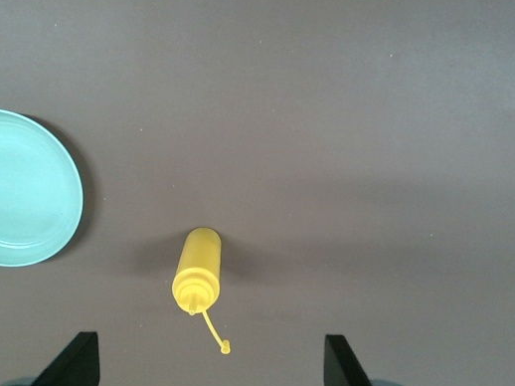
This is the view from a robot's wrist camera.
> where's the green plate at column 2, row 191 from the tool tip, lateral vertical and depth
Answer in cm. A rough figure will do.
left 29 cm, up 4 cm and forward 33 cm
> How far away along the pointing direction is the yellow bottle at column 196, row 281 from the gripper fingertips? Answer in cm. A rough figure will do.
about 21 cm
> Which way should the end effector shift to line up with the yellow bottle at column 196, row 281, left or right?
left
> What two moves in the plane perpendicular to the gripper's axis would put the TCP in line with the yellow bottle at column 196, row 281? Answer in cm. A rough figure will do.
left 3 cm and down 4 cm
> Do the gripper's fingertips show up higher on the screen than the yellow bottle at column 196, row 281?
no
